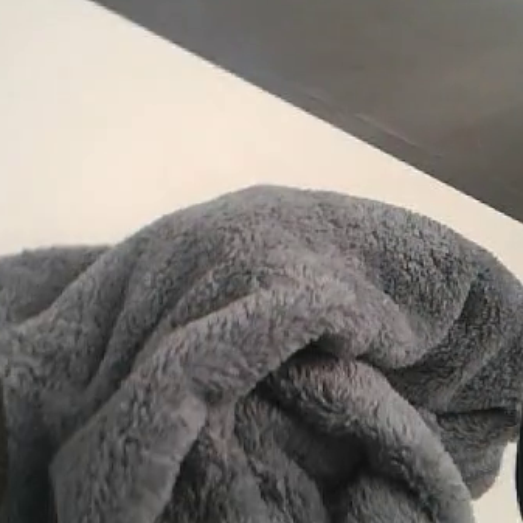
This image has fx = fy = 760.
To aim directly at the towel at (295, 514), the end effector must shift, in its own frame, down.
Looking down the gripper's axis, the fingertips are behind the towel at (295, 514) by 2.9 in.
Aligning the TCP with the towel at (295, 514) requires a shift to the right.
